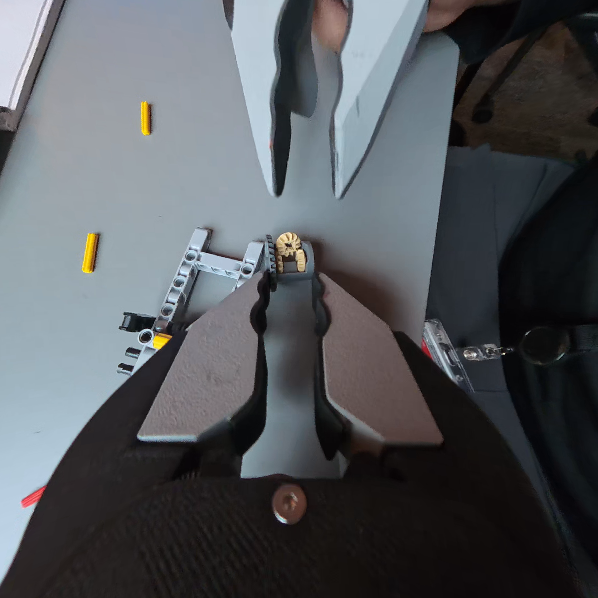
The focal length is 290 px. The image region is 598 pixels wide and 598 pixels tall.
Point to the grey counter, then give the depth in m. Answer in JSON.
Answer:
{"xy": [98, 181], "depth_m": 0.177}

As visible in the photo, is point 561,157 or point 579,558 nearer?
point 579,558

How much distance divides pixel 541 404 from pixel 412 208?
17.7cm

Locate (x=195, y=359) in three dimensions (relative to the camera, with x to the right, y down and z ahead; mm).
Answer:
(-30, 18, 83)

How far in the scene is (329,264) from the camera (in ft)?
0.54

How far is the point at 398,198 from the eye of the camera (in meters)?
0.17

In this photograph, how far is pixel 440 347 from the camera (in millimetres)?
248

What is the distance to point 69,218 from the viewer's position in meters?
0.17

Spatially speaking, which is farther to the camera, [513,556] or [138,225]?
[138,225]

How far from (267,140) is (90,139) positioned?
14.4 cm

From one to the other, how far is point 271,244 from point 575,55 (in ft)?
5.21

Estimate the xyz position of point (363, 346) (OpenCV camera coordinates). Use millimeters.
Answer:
(20, 15, 89)

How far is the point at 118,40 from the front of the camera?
203 millimetres

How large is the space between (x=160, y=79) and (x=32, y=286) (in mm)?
157

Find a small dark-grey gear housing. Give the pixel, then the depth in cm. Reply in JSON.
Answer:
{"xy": [293, 261], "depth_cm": 14.8}

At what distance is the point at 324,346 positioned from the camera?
8.9 centimetres

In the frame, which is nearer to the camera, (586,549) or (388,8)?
(388,8)

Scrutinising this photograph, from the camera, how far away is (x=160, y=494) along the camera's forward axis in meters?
0.05

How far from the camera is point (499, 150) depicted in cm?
97.4
